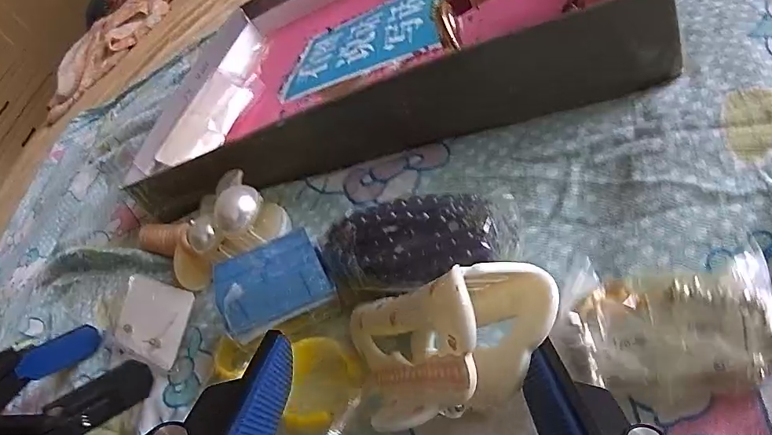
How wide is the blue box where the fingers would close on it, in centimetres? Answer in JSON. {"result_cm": 4.2}
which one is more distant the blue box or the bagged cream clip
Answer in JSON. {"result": "blue box"}
